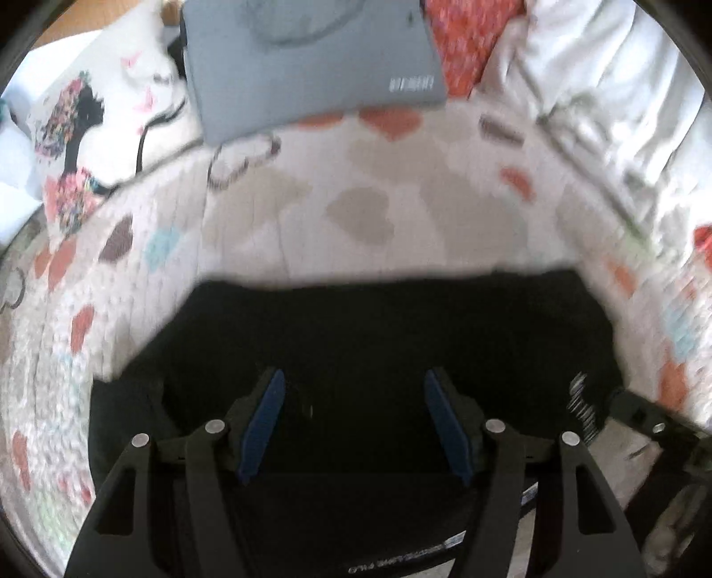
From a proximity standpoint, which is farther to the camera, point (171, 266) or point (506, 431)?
point (171, 266)

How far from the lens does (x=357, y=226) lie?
22.1 cm

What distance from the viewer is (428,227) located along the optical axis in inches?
8.73

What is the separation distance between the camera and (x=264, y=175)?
0.267 meters

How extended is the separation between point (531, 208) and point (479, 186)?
2.54 inches

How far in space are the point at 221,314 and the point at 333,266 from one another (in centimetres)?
8.9

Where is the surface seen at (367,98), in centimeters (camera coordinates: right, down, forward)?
(1.9, -29.1, 31.8)

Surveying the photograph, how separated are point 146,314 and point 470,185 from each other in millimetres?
347

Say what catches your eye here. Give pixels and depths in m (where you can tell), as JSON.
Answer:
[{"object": "heart-patterned quilt", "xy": [312, 187], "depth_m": 0.250}, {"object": "grey laptop bag", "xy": [312, 62]}, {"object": "red cushion", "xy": [467, 45]}, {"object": "printed white pillow", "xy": [89, 134]}]

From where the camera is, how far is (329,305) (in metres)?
0.170

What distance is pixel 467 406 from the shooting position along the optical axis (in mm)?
83

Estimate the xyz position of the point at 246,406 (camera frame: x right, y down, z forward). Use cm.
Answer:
(-3.8, 3.8, 8.6)

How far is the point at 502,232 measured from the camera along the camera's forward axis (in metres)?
0.223

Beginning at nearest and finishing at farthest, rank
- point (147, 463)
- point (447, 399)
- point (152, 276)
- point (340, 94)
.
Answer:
point (147, 463) → point (447, 399) → point (152, 276) → point (340, 94)

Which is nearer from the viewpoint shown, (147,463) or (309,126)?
(147,463)

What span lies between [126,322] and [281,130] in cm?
30.6

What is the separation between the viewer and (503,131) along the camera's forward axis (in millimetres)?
312

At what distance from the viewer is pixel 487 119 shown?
32.7 centimetres
